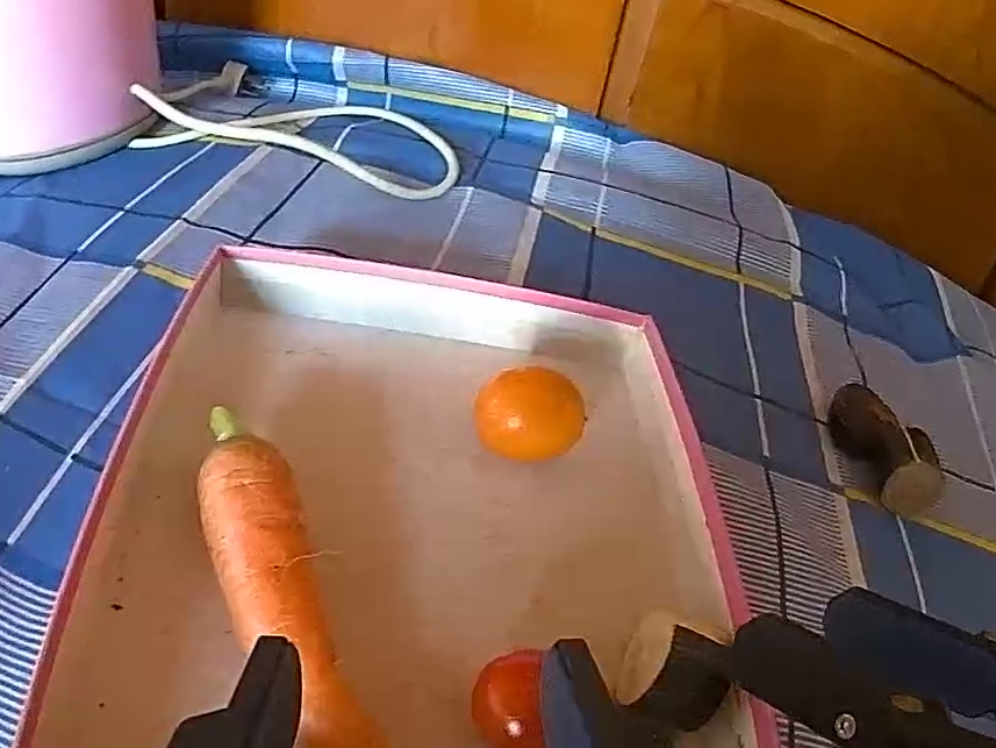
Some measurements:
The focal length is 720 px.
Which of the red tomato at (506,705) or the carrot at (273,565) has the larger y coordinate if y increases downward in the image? the red tomato
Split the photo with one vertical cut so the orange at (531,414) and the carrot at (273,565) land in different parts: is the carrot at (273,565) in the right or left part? left
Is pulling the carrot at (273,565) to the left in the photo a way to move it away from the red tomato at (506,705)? yes
